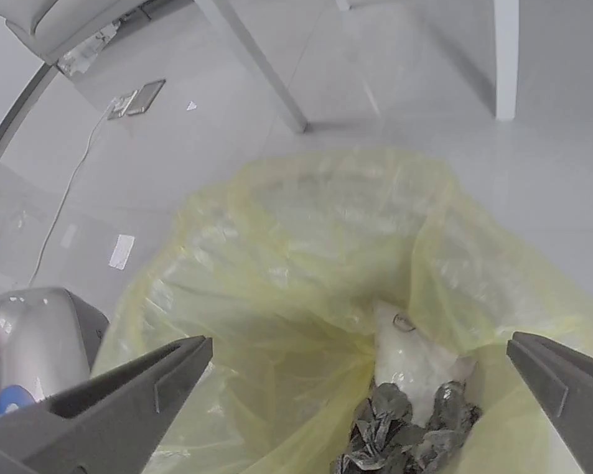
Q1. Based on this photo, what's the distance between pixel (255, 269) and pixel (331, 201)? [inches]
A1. 2.9 inches.

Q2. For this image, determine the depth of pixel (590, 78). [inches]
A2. 11.9 inches.

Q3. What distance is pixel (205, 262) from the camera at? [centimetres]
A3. 20.0 centimetres.

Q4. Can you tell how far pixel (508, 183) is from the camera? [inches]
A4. 13.1 inches.

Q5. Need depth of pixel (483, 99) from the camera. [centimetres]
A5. 38.5 centimetres.

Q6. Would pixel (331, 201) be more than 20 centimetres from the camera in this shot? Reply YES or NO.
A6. NO.

